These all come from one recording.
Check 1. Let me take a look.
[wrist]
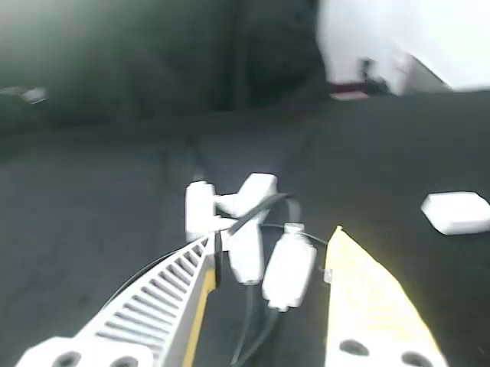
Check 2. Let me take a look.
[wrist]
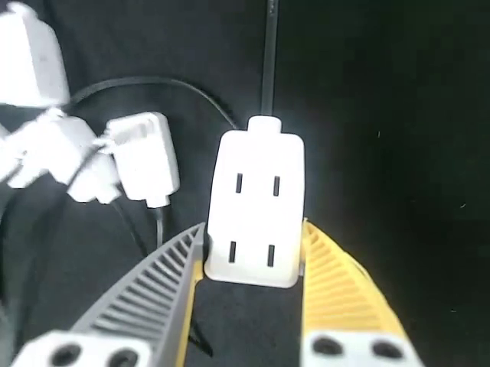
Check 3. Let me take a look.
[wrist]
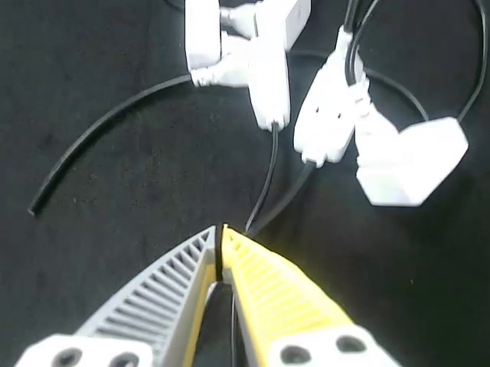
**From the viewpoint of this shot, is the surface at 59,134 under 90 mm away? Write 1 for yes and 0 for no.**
0

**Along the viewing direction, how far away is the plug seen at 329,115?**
183 mm from the camera.

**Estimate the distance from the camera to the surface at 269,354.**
74 mm from the camera.

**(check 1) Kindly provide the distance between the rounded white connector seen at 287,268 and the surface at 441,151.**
Close to 216 mm.

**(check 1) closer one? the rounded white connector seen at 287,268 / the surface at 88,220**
Going with the rounded white connector seen at 287,268.

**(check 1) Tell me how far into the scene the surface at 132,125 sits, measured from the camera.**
Maybe 437 mm.

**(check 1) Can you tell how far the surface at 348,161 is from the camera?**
359 mm, roughly.

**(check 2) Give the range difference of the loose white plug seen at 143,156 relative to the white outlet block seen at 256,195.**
I'd say 70 mm.

